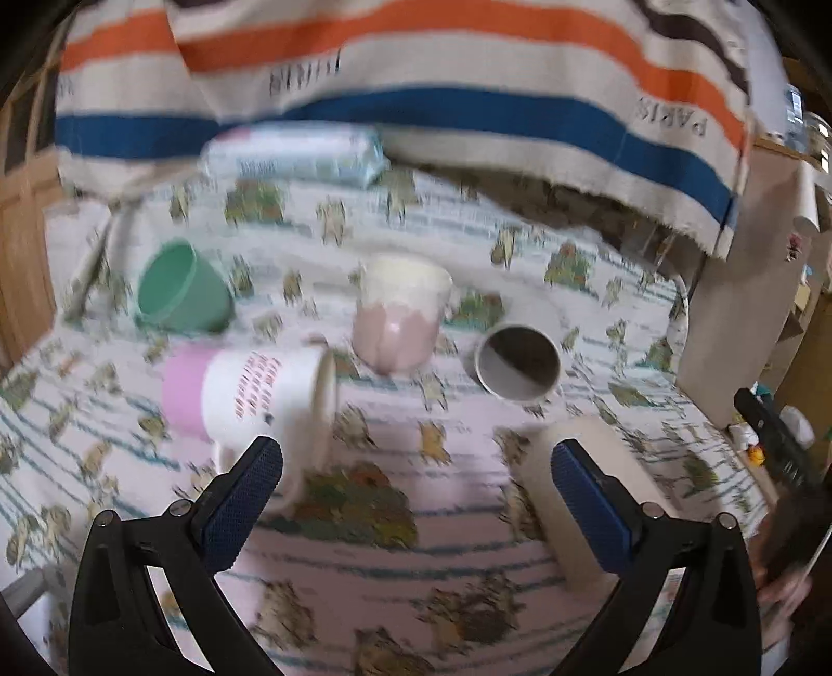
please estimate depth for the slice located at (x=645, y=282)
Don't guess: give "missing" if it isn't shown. missing
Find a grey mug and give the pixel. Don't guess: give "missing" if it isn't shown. (x=518, y=364)
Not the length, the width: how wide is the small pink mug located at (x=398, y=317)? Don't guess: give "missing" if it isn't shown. Best guess: 7.5cm.
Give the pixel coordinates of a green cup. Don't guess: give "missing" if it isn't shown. (x=182, y=297)
